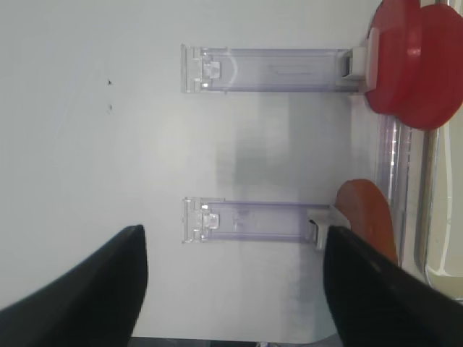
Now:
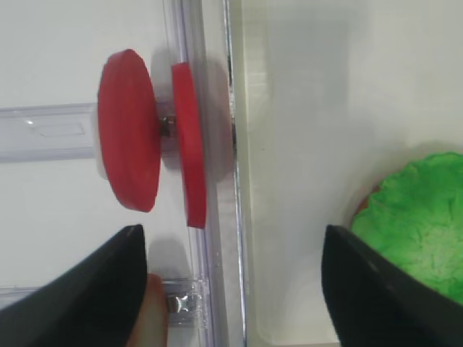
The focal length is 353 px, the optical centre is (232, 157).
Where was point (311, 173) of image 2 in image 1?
out of view
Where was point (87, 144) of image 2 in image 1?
[308, 82]
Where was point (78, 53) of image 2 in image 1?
[316, 12]
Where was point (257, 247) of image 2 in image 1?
[433, 179]
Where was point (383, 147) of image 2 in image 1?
out of view
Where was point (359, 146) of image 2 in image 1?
out of view
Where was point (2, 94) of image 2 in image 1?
[253, 39]
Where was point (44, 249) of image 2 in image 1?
[257, 167]
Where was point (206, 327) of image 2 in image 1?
hidden
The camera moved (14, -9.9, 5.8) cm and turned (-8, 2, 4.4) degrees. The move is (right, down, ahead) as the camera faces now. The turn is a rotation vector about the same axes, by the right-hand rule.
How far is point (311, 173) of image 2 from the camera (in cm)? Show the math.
In image 1: out of view, so can't triangulate
Depth by eye ≈ 23.5 cm
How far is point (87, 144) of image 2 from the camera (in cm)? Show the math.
In image 1: (308, 82)
Lens distortion: small
Corrected for the turn = (308, 82) rotated by (8, -2, -4.4) degrees = (290, 24)
Parallax in x = 290 − 87 = 203 px
Pixels from centre = 290 − 232 = 58 px
Depth = (focal length × move right − pixels from centre × move ahead) / parallax = (353 × 14 − 58 × 5.8) / 203 = (4942 − 336.4) / 203 = 4605.6 / 203 = 22.7 cm
